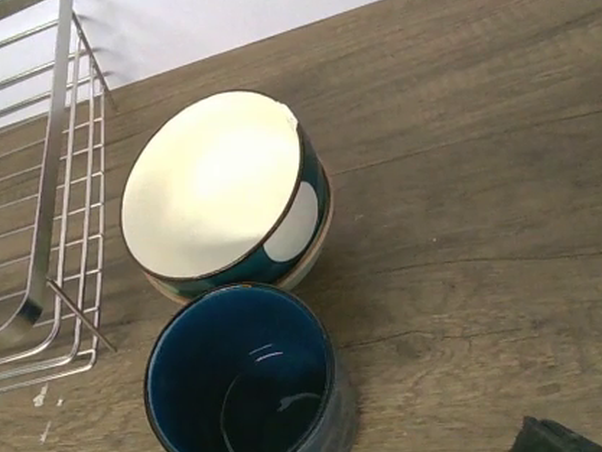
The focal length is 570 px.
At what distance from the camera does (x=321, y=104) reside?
1.433 ft

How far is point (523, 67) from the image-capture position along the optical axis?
0.406 m

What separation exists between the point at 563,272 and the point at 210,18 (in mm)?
332

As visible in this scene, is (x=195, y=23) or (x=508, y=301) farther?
(x=195, y=23)

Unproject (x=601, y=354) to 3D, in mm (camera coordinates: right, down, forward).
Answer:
(150, 65, 296)

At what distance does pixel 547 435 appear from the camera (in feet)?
0.286

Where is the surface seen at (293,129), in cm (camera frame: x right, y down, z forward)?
(-0.4, -4.8, 28.7)

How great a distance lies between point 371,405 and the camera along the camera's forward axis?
309 millimetres

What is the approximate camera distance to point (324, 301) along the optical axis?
0.349 meters

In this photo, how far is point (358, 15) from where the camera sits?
0.480 metres

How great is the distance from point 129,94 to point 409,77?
24.8cm

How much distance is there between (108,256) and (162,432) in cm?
20.3

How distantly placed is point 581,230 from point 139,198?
250 mm

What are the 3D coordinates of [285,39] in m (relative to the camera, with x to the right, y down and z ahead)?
(-0.015, -0.159, 0.488)

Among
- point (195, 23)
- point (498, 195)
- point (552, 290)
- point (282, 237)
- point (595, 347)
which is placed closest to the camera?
point (282, 237)

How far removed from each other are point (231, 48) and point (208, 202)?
0.248m

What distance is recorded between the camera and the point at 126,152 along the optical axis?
1.528 feet

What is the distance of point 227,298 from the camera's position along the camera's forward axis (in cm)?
27.1

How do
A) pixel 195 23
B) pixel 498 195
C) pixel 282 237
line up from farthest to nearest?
pixel 195 23 → pixel 498 195 → pixel 282 237

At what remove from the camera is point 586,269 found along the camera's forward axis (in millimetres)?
321

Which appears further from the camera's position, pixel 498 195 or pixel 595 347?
pixel 498 195

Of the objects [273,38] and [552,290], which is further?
[273,38]

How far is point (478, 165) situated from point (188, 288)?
0.671ft
